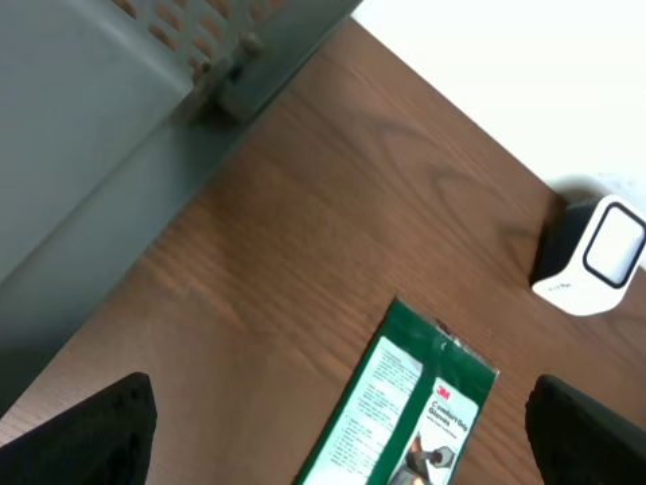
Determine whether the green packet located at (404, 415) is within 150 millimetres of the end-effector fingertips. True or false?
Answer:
False
